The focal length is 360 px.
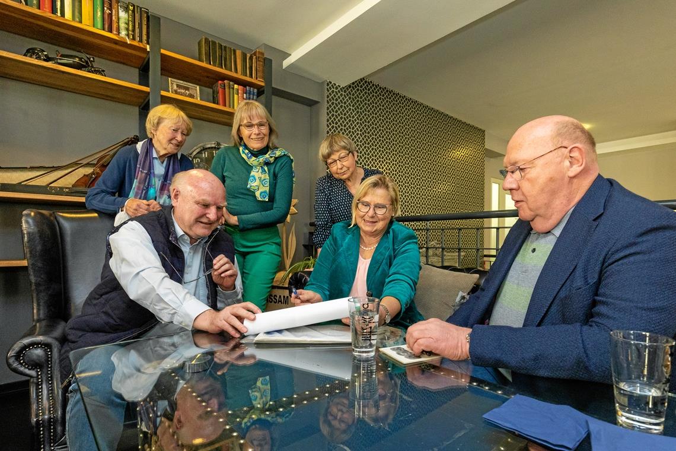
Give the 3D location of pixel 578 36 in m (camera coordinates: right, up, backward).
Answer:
(2.54, 2.00, -3.83)

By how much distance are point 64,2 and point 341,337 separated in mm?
2915

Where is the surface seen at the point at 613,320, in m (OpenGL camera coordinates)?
(0.58, -0.20, -0.76)

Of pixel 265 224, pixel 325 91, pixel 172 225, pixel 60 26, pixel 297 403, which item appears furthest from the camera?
pixel 325 91

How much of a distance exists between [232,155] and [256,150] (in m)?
0.16

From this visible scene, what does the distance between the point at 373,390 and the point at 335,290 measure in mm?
996

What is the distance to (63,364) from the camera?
1296 millimetres

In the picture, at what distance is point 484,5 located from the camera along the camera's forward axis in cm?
286

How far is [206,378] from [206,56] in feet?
10.3

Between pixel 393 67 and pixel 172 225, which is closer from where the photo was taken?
pixel 172 225

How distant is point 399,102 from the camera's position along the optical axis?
5.42 m

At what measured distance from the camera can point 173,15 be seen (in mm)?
3303

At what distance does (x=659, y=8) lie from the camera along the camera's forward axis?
11.0ft

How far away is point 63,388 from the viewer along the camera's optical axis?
1.25 m

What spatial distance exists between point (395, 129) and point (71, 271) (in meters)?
4.47

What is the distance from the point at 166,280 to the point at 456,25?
318 cm

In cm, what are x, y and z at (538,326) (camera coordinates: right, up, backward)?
(49, -25, -89)

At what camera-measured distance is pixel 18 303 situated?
2.63 metres

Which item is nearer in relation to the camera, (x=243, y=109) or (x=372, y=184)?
(x=372, y=184)

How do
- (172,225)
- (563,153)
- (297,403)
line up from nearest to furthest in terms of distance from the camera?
1. (297,403)
2. (563,153)
3. (172,225)

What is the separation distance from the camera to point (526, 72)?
15.6 feet

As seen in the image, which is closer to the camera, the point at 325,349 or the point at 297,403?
the point at 297,403

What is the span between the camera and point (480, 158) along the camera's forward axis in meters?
7.37
